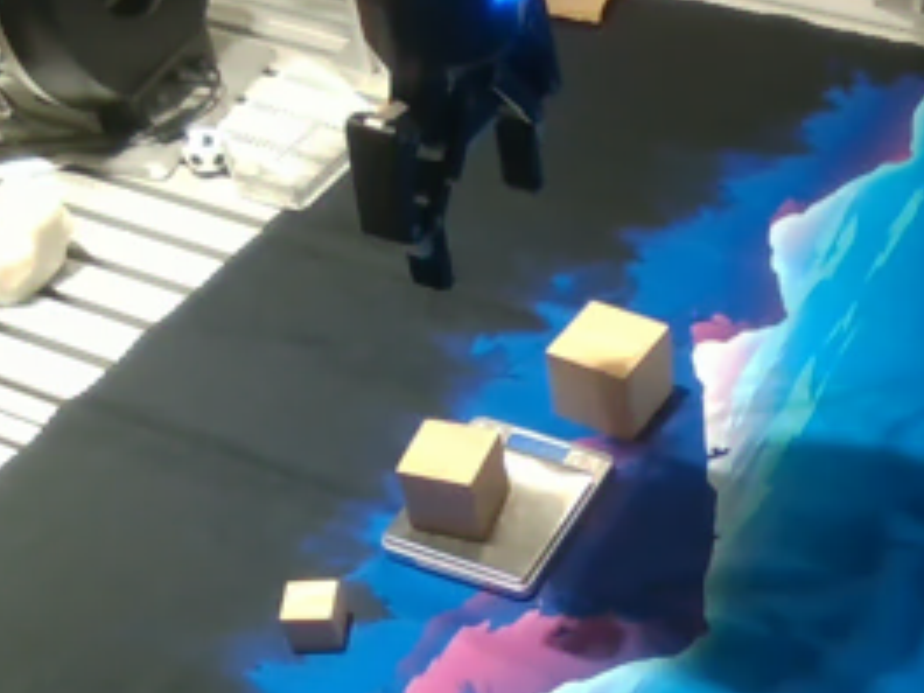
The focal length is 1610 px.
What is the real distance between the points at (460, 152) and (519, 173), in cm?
9.5
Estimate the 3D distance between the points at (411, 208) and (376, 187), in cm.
1.8
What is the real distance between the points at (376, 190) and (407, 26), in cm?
7.5
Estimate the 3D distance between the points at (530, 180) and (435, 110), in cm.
11.6
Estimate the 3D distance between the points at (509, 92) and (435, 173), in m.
0.061
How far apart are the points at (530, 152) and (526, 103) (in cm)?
3.9
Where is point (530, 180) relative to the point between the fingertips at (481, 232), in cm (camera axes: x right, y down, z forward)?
2.4, -3.2, 1.9
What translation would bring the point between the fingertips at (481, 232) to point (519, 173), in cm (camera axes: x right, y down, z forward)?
1.8, -3.6, 1.9
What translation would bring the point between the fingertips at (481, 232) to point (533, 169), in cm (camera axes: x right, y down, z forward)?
2.6, -3.6, 1.2
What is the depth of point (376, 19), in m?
0.718
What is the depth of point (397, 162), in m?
0.728
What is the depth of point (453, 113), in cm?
75.7
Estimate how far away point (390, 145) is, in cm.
72.3
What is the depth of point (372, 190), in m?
0.745
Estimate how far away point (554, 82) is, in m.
0.834
